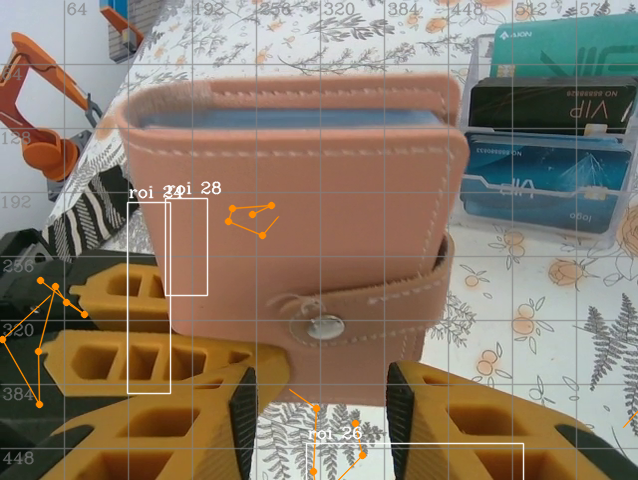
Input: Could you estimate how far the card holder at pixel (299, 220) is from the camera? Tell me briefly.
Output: It's roughly 86 millimetres from the lens.
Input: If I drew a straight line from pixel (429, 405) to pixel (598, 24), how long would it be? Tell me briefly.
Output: Just about 268 millimetres.
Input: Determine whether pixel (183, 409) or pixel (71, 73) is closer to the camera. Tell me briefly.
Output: pixel (183, 409)
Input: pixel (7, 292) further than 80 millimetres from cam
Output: Yes.
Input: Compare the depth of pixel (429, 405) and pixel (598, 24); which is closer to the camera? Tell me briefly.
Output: Pixel (429, 405) is nearer.
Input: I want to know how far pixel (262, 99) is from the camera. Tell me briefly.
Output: Depth: 95 millimetres.
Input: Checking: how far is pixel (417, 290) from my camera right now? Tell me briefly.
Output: About 97 millimetres from the camera.
